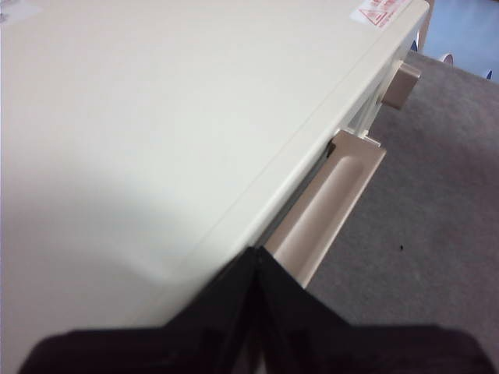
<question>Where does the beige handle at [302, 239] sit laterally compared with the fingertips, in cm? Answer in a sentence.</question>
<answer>For the fingers to line up with the beige handle at [302, 239], the hand should shift 1.8 centimetres to the right.</answer>
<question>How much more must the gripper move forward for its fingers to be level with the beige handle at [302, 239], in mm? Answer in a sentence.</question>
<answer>The along-axis distance from the fingertips to the beige handle at [302, 239] works out to 24 millimetres.</answer>
